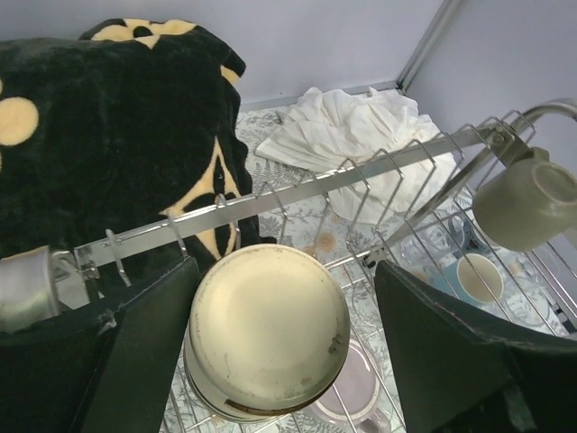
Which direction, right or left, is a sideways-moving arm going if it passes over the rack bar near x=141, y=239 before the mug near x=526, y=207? right
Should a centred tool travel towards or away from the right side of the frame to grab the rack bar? away from
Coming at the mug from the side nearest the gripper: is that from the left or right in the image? left
